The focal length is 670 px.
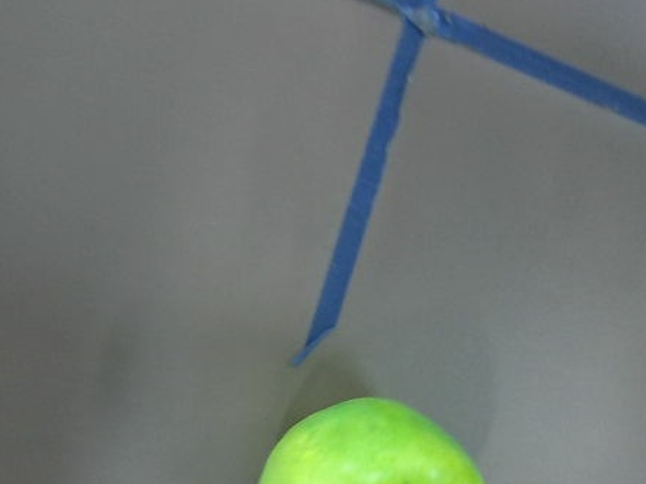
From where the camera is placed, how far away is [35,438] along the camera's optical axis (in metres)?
0.234

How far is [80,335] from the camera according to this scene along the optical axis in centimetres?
23.4

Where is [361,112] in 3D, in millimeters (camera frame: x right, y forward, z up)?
(14, 253, 48)

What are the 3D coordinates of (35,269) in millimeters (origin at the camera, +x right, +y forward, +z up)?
(-98, 228, -9)

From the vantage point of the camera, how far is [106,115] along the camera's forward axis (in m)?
0.229

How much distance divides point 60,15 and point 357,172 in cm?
11.4

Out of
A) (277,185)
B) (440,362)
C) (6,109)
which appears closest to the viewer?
(6,109)

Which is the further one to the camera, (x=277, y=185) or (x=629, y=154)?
(x=629, y=154)

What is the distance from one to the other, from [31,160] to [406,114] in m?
0.134

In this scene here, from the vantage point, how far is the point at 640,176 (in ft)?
0.952

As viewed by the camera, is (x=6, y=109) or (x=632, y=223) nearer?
(x=6, y=109)

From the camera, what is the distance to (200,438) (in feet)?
0.821

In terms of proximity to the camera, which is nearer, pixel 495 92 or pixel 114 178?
pixel 114 178

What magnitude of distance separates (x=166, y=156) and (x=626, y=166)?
18.8cm

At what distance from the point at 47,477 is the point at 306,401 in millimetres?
98

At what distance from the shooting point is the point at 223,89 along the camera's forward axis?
0.239 metres

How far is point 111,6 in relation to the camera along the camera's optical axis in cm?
22.6

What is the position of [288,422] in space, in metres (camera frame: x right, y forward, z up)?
(-0.013, 0.259, -0.070)

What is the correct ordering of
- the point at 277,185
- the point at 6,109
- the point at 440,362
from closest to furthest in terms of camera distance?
the point at 6,109
the point at 277,185
the point at 440,362

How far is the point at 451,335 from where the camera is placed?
274 mm

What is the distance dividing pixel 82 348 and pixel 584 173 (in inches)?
8.22

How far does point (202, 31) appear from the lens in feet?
0.770

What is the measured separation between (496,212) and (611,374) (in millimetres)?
94
